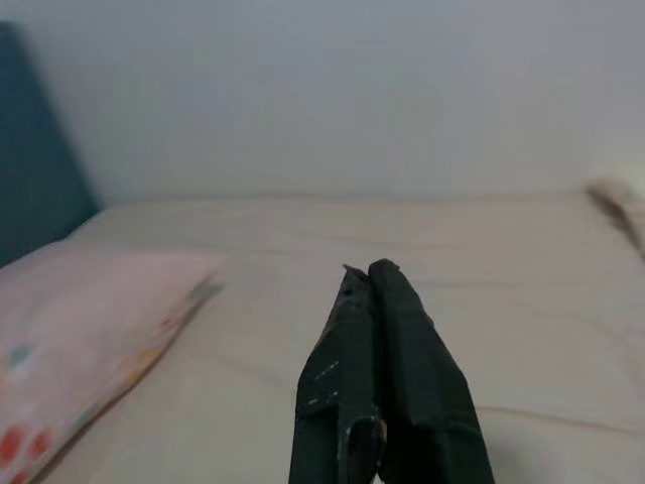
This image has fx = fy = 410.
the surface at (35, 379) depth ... 19 inches
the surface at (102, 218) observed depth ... 40 inches
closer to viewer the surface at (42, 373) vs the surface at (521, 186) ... the surface at (42, 373)
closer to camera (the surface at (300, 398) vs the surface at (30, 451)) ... the surface at (300, 398)
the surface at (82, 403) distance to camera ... 20 inches
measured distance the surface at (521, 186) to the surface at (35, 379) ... 39 inches
